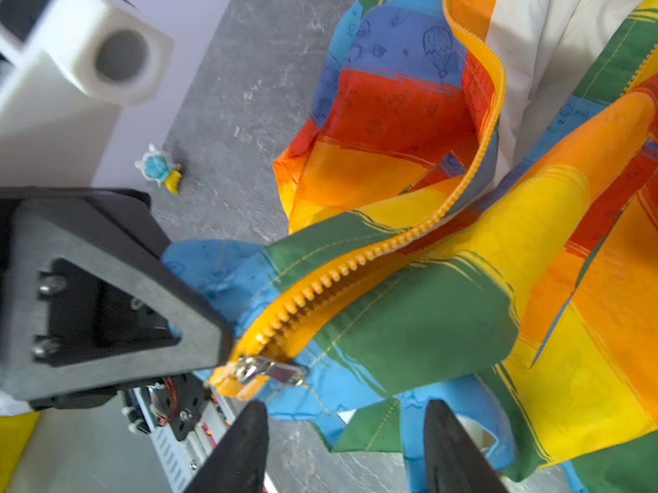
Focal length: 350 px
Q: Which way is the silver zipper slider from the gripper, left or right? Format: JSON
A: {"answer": "left"}
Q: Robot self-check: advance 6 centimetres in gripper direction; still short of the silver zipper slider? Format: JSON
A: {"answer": false}
